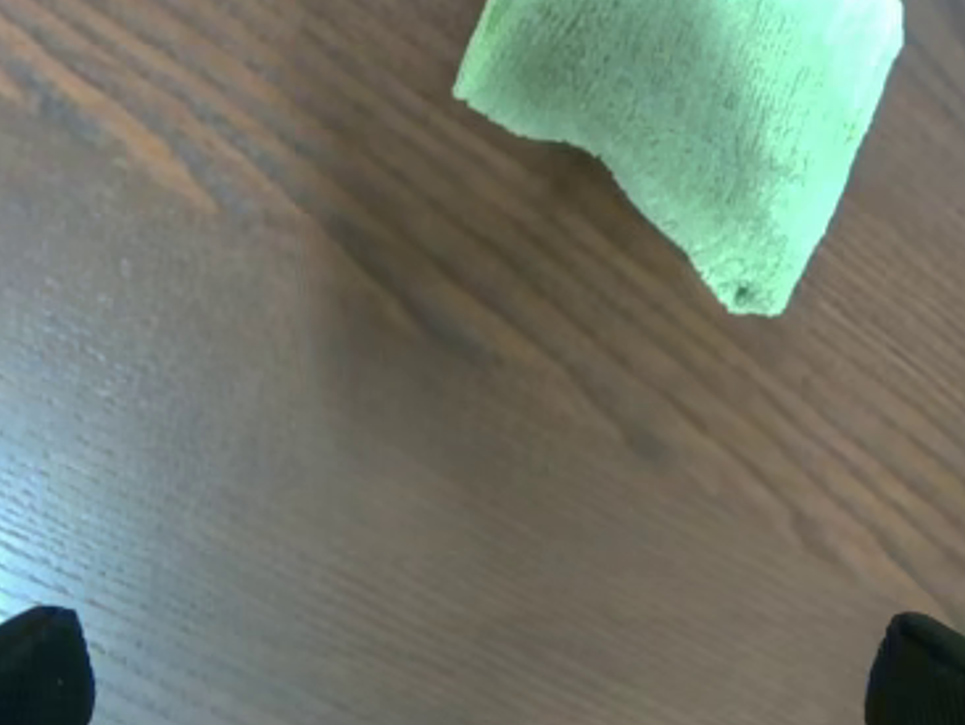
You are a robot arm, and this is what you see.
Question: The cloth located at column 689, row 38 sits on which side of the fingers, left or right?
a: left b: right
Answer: b

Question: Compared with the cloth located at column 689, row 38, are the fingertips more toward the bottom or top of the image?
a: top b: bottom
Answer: b

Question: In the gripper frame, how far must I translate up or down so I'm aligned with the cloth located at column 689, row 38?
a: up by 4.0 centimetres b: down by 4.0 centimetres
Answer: a

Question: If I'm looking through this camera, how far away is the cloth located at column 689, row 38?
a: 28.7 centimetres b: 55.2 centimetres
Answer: a

